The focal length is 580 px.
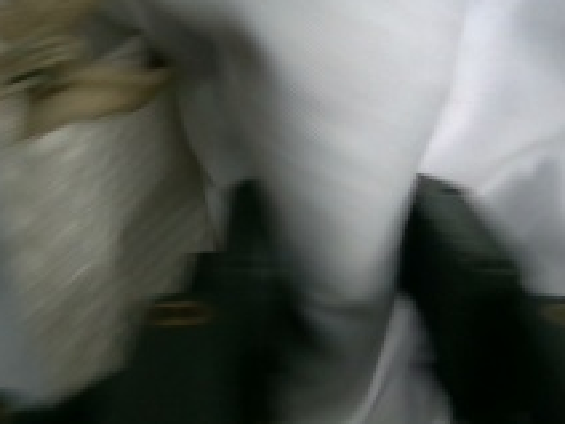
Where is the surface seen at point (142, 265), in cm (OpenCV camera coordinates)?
(-2.3, 0.9, 9.7)

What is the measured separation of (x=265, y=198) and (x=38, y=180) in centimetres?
3.3

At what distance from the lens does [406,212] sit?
0.093 metres

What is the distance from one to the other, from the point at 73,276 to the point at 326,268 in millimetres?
39

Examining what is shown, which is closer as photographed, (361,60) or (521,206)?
(361,60)

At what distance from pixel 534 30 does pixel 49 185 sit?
15.3 centimetres

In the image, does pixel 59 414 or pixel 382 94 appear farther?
pixel 382 94

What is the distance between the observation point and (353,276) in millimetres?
89

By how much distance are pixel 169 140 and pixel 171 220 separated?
0.045ft

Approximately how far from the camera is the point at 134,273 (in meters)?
0.096

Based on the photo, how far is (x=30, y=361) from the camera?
0.344 ft

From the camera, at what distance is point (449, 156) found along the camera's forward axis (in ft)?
0.498

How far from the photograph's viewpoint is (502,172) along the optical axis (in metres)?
0.162

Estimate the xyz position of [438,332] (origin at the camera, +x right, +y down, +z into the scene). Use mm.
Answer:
(22, 17, 81)

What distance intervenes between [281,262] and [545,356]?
0.042m

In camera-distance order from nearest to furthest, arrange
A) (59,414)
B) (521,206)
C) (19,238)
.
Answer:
1. (59,414)
2. (19,238)
3. (521,206)

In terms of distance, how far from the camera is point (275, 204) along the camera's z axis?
90 millimetres

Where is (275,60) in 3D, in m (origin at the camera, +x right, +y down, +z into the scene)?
(-0.001, -0.022, 0.084)

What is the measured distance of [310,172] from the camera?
0.086 meters

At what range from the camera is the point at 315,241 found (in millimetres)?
89

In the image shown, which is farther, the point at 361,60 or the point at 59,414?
the point at 361,60

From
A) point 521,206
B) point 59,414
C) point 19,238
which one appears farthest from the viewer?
point 521,206
